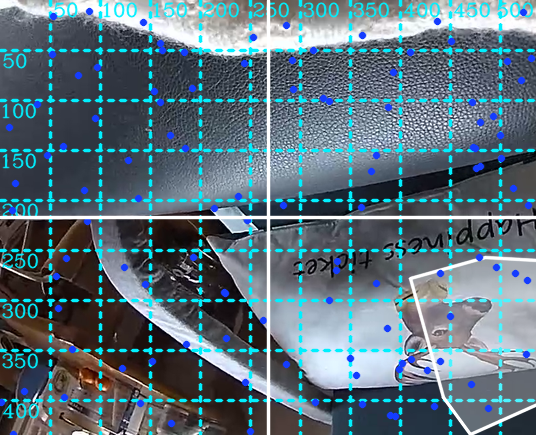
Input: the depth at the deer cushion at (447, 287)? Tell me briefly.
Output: I'd estimate 40.8 centimeters.
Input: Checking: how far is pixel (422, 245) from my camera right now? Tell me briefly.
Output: I'd say 41.8 centimeters.
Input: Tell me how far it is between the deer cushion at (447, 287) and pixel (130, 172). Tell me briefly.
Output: roughly 32.7 centimeters
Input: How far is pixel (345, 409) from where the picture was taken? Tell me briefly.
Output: Looks like 63.9 centimeters.
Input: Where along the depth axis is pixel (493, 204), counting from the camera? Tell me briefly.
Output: 37.8 centimeters.
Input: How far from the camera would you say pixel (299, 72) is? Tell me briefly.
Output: The depth is 15.4 centimeters.
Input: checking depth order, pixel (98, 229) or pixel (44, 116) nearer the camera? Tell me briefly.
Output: It's pixel (44, 116).
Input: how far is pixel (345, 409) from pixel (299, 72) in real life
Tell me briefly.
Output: Around 62.6 centimeters.
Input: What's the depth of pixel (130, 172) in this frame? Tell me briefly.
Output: 24.5 centimeters, roughly.
